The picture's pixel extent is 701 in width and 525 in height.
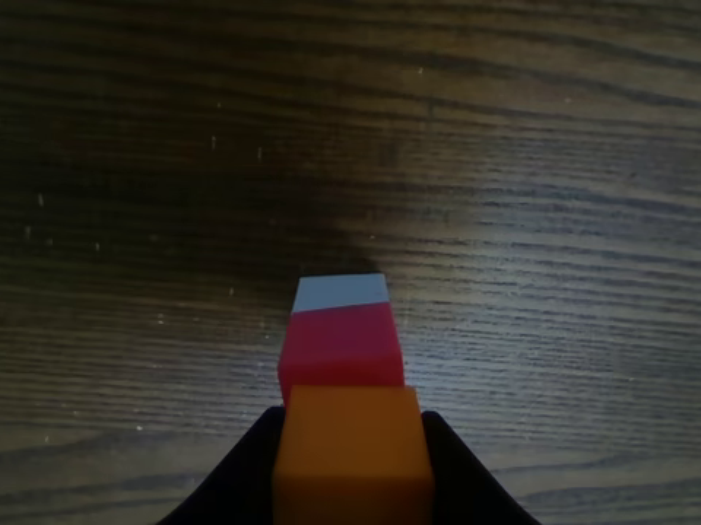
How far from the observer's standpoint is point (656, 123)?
5.28 inches

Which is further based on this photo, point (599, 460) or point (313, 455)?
point (599, 460)

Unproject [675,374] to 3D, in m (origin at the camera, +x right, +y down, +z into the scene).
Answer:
(0.109, 0.037, 0.158)

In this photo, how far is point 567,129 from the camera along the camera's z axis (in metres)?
0.134

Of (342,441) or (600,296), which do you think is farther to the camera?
(600,296)

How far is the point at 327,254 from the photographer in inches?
5.62

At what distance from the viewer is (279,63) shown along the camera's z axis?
0.127m

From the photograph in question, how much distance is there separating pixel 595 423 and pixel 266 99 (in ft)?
0.496

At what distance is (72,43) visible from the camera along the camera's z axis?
124 mm

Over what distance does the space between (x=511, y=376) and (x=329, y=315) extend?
0.074 m

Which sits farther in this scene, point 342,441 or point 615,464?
point 615,464

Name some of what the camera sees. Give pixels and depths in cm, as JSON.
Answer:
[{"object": "red cube", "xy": [339, 350], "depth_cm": 10.3}, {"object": "orange cube", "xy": [351, 465], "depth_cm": 7.8}]

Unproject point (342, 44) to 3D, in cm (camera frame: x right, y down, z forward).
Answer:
(-0.2, -5.8, 12.6)

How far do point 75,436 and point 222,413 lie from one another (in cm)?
5.2

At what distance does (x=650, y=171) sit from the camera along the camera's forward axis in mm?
138

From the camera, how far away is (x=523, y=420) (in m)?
0.162

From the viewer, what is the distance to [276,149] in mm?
133

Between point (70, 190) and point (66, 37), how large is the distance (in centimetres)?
4.1
